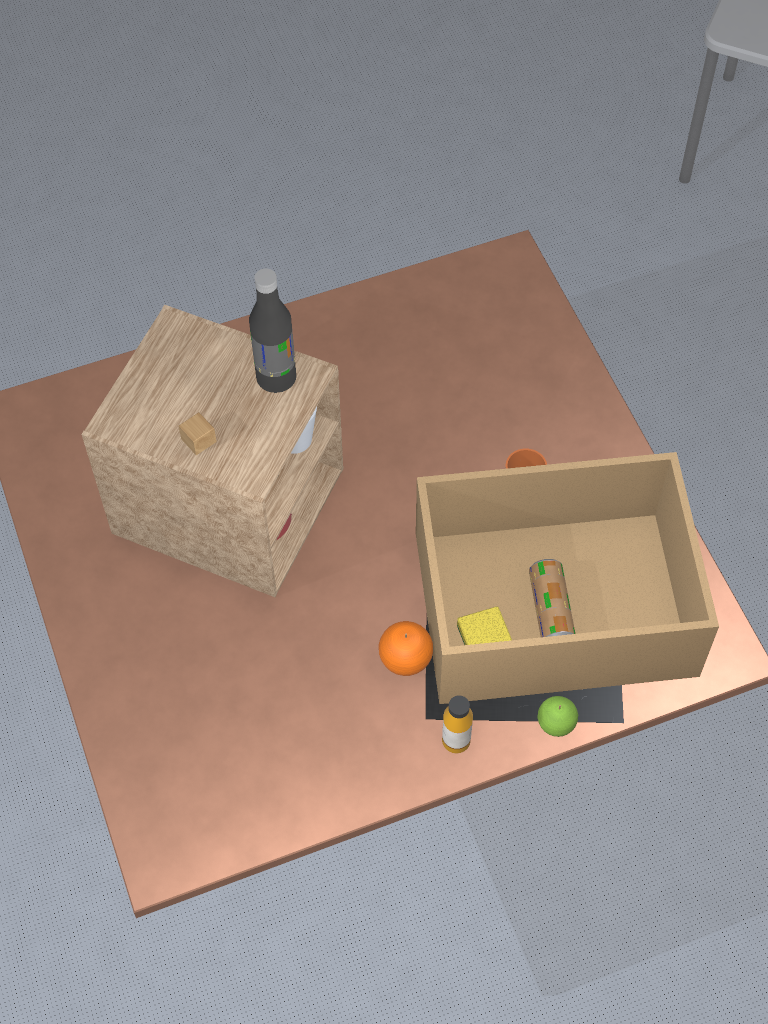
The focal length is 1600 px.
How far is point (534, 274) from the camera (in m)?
2.84
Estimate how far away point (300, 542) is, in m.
2.56
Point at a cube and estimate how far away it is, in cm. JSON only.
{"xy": [197, 433], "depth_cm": 228.2}
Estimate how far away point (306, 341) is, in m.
2.77
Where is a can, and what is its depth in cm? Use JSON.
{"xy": [551, 598], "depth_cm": 244.4}
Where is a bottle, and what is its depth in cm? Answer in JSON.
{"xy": [271, 336], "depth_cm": 224.5}
